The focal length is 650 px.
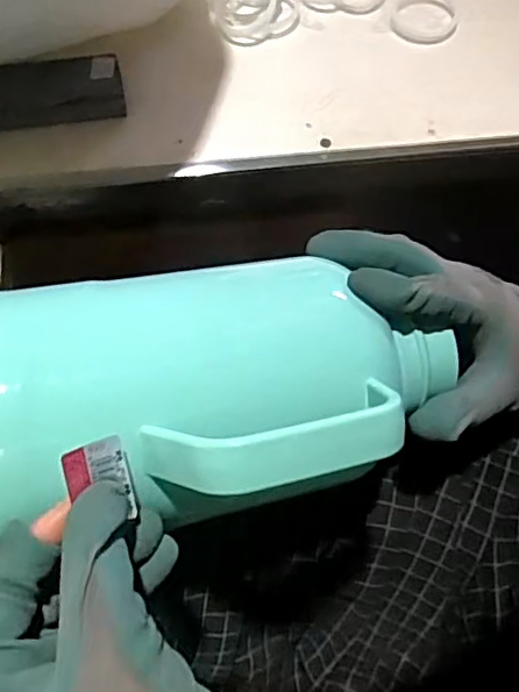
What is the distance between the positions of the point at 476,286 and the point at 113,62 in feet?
1.19

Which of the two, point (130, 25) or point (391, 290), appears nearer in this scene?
point (391, 290)

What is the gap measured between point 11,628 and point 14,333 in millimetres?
135

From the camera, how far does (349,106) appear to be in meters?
0.58

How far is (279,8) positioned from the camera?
61.3 centimetres

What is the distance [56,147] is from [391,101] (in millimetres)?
303

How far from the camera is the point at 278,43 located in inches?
23.59

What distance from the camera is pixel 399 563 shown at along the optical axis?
1.459ft

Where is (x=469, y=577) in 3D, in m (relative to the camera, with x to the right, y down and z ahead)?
(0.138, 0.149, 0.444)

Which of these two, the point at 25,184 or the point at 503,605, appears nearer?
the point at 503,605

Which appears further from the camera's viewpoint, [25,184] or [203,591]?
[25,184]

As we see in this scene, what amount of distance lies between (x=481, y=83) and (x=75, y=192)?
1.305ft

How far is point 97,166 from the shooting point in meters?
0.53

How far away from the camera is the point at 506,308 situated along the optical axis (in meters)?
0.38

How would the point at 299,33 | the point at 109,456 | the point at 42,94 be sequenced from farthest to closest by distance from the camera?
1. the point at 299,33
2. the point at 42,94
3. the point at 109,456

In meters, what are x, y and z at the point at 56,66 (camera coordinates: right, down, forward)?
(-0.171, -0.236, 0.531)

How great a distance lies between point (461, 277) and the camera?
14.87 inches

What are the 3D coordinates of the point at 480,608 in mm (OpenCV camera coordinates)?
(141, 165, 435)

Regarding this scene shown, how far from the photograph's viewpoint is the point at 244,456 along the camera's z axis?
26.8 centimetres

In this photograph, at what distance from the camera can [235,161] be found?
1.794 ft

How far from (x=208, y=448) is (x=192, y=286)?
0.384 ft

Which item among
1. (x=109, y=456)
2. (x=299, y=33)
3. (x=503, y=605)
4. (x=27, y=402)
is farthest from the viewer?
(x=299, y=33)

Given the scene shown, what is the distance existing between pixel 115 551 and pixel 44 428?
0.08m
